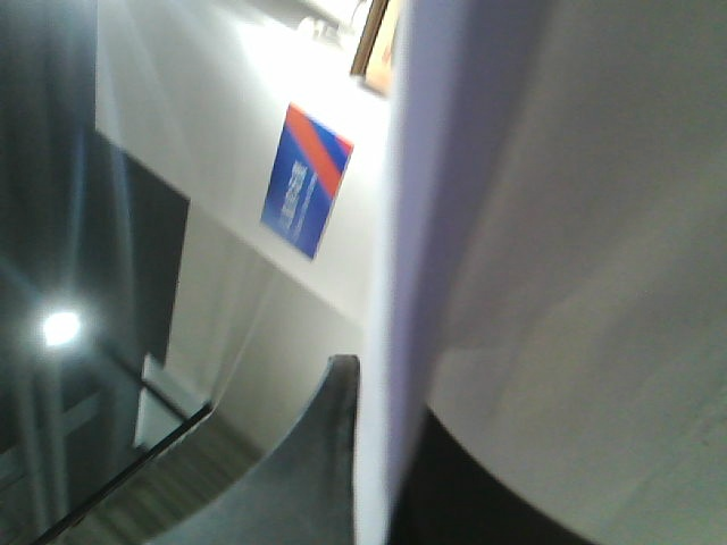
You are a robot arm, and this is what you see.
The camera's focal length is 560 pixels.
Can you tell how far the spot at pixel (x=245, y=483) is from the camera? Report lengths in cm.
7.4
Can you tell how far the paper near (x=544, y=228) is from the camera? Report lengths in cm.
30.1
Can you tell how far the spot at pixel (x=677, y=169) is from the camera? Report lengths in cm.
27.5
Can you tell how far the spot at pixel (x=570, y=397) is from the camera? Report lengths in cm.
28.1
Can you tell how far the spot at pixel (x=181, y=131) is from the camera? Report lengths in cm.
228.3
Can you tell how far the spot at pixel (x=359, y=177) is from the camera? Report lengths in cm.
191.6
